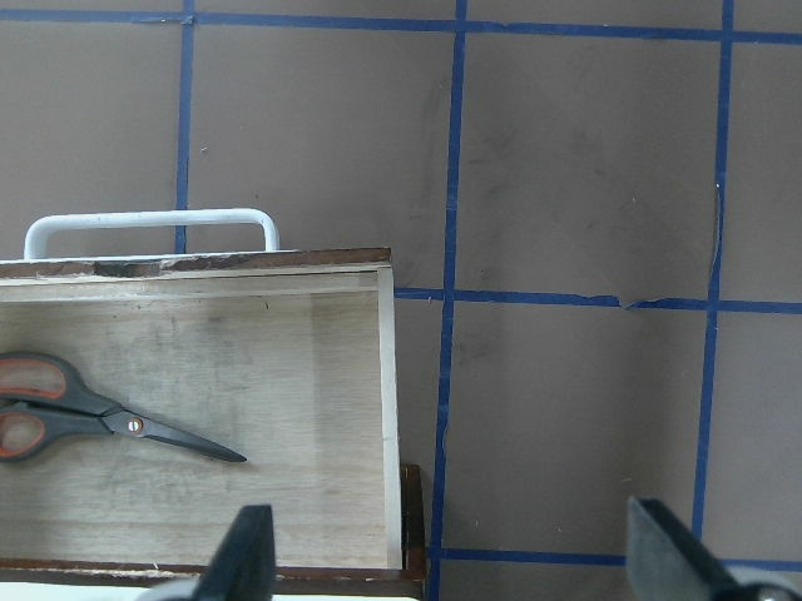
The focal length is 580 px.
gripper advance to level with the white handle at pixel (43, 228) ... 22.5 centimetres.
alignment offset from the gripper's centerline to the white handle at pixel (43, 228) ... 24.9 centimetres to the left / 8.3 centimetres up.
